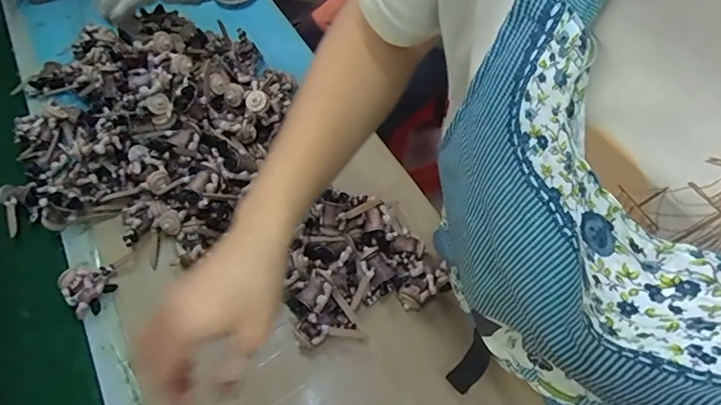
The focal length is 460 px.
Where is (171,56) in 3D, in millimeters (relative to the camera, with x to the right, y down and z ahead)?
(-240, -186, 588)

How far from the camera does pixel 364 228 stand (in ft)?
1.88

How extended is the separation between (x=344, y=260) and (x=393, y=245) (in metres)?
0.06

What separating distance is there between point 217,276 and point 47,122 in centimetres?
48.7

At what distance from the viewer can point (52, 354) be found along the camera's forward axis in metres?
0.51

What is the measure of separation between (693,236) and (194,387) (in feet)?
1.03

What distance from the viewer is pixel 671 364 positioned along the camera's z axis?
7.17 inches

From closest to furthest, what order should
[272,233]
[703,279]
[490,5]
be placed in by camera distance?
1. [703,279]
2. [490,5]
3. [272,233]

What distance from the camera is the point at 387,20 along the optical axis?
0.31 m

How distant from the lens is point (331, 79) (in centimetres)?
36.0

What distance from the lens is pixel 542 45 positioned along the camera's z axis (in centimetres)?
20.6

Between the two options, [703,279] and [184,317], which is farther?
[184,317]

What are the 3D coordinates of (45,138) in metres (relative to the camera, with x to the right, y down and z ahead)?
(-0.433, -0.088, 0.635)

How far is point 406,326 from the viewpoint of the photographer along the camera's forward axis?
21.27 inches

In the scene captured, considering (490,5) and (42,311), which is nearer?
(490,5)

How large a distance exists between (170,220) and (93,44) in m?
0.37

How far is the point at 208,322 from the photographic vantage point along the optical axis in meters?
0.30

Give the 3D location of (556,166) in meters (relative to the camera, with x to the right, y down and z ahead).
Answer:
(0.093, -0.017, 0.218)

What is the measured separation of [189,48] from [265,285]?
1.558ft

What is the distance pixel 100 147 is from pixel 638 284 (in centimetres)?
58.6

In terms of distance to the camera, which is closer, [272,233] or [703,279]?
[703,279]

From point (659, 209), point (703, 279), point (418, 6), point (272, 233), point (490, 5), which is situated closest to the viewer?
point (703, 279)

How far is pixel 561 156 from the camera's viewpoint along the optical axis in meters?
0.21
